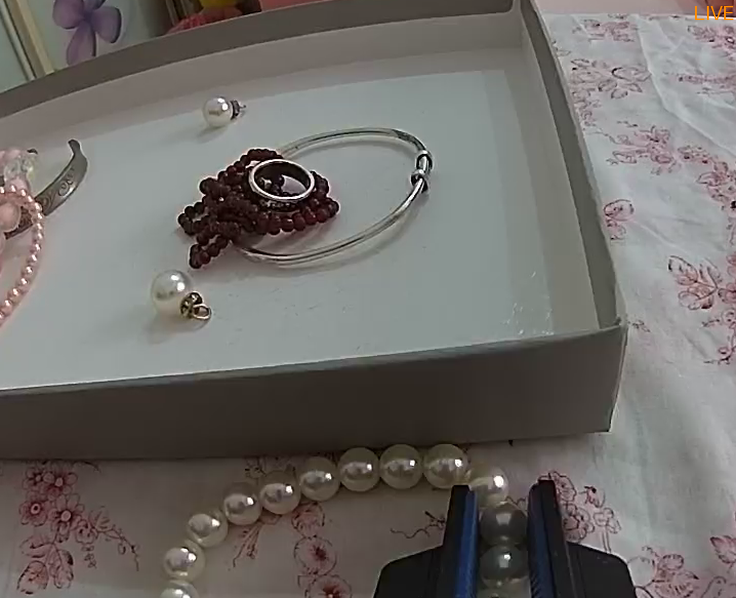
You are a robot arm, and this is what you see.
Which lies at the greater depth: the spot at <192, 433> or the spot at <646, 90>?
The spot at <646, 90>, by depth.

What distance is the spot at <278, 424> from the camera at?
Approximately 13cm.

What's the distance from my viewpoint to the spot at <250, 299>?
The depth is 19cm.

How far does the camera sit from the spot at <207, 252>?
About 20cm.

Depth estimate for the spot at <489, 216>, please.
Close to 19cm.

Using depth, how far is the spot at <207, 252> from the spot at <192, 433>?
Around 8cm.

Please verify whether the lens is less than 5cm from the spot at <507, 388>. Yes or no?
No.

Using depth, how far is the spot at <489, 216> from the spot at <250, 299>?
It comes to 8cm.

